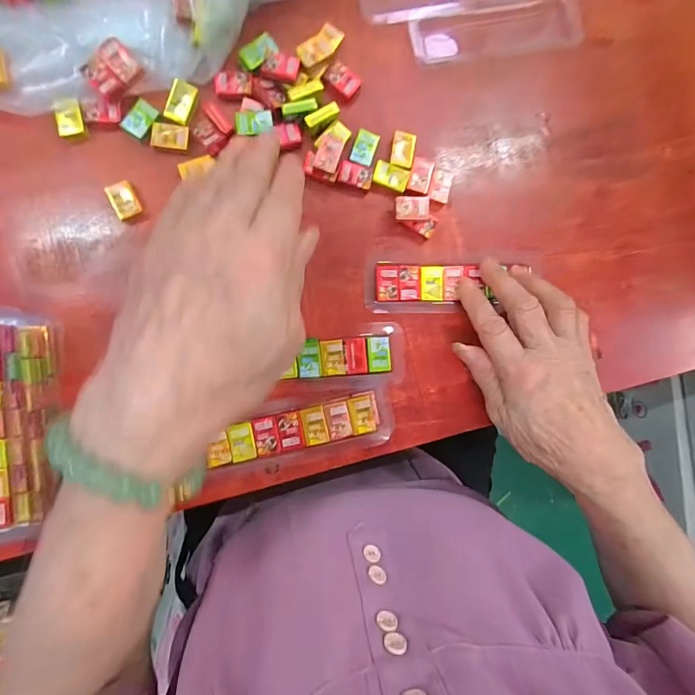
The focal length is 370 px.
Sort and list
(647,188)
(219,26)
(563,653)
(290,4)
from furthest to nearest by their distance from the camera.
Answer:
(647,188)
(290,4)
(219,26)
(563,653)

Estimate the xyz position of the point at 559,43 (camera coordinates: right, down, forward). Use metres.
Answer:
(0.169, -0.243, 0.294)

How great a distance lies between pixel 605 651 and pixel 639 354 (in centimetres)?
21.4

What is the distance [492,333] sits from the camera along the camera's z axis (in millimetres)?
262

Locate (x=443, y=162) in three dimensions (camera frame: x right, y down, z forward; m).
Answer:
(0.073, -0.142, 0.283)

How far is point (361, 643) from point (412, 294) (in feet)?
0.720

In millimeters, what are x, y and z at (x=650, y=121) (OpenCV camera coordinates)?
(251, -188, 309)

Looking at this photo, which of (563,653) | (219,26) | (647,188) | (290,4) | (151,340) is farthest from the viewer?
(647,188)

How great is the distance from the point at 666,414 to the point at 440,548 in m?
0.737

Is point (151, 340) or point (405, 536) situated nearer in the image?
point (151, 340)

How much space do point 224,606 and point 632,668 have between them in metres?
0.245

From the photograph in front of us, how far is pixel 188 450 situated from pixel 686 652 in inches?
11.82

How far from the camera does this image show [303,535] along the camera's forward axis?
27.3 centimetres

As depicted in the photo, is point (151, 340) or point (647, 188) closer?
point (151, 340)

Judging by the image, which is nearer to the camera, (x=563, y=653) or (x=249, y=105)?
(x=563, y=653)

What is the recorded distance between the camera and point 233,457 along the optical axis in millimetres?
257

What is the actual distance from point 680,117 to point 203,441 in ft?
1.428

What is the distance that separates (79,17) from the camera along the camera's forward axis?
0.791ft

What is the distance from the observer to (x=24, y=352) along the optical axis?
0.230 m

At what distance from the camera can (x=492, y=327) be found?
262mm

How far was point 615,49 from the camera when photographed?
12.14 inches

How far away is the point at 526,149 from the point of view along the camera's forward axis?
0.980 ft

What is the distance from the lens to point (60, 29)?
0.787 feet
